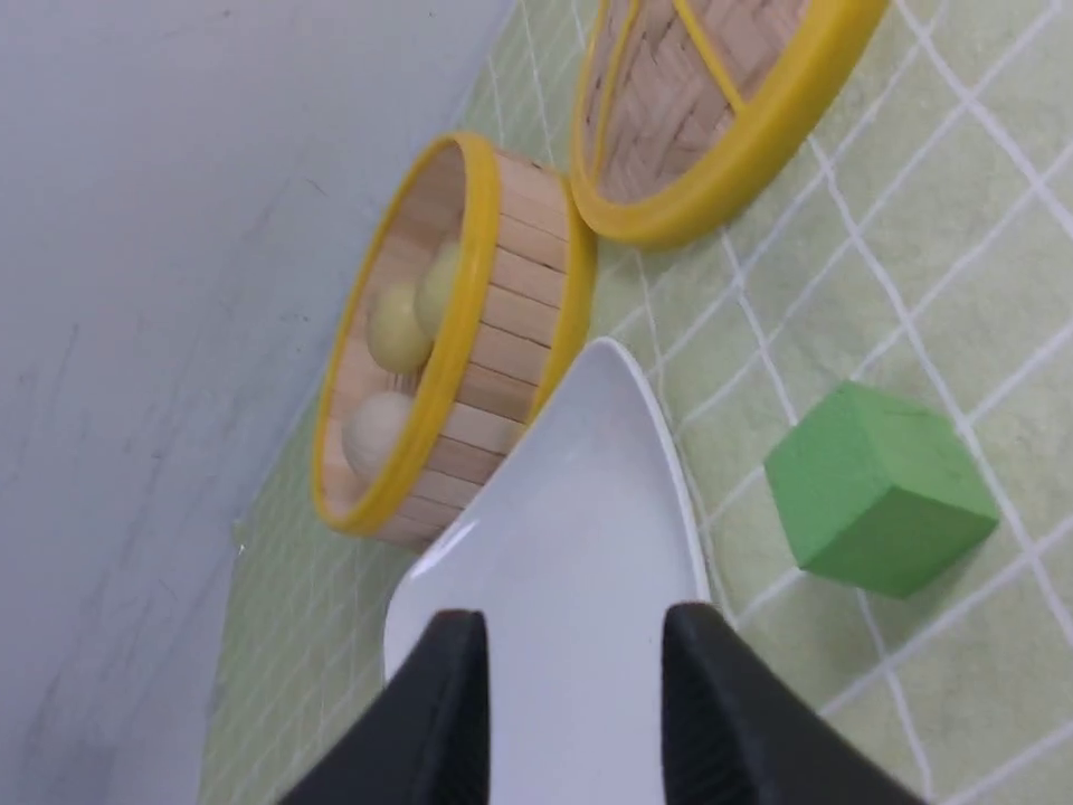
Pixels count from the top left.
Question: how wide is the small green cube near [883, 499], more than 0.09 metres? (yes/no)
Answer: No

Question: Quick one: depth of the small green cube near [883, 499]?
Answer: 0.230 metres.

